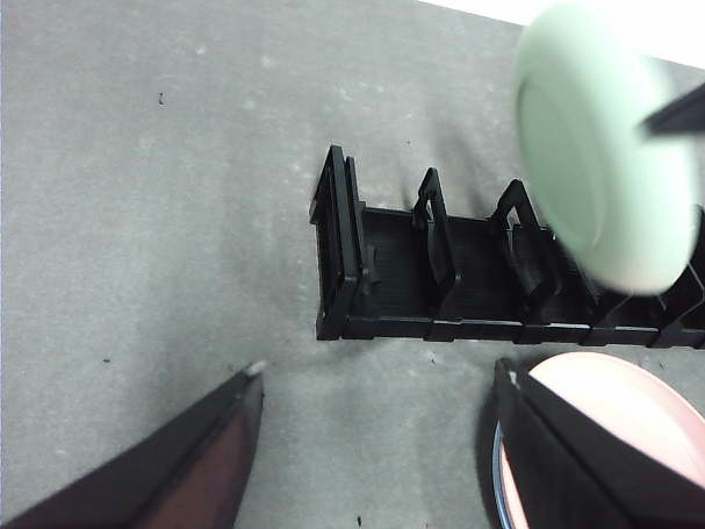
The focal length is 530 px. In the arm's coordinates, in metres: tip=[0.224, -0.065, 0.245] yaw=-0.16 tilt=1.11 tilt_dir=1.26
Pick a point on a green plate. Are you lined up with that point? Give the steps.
Green plate: pixel (597, 145)
Going straight down, the gripper lands: below the picture
Error right in the picture ≈ 0.121 m
Error up in the picture ≈ 0.160 m
Picture right, in the arm's axes = (cos(yaw), sin(yaw)) = (cos(-0.16), sin(-0.16)) = (0.987, -0.159)
Picture up, in the arm's axes = (-sin(yaw), cos(yaw)) = (0.159, 0.987)
Move = error right × picture right + error up × picture up = 0.121 × (0.987, -0.159) + 0.160 × (0.159, 0.987) = (0.145, 0.139) m
New position = tip + move = (0.224, -0.065) + (0.145, 0.139) = (0.369, 0.074) m
Length of the move = √(0.145² + 0.139²) = 0.201 m
Lined up (within 0.02 m)? 0.201 ≥ 0.02, so no
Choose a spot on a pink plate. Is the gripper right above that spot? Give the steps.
Pink plate: pixel (633, 417)
Going straight down, the gripper lands: below the picture
Error right in the picture ≈ 0.263 m
Error up in the picture ≈ 0.116 m
Picture right, in the arm's axes = (cos(yaw), sin(yaw)) = (cos(-0.16), sin(-0.16)) = (0.987, -0.159)
Picture up, in the arm's axes = (-sin(yaw), cos(yaw)) = (0.159, 0.987)
Move = error right × picture right + error up × picture up = 0.263 × (0.987, -0.159) + 0.116 × (0.159, 0.987) = (0.278, 0.073) m
New position = tip + move = (0.224, -0.065) + (0.278, 0.073) = (0.502, 0.008) m
Length of the move = √(0.278² + 0.073²) = 0.287 m
Lined up (within 0.02 m)? 0.287 ≥ 0.02, so no
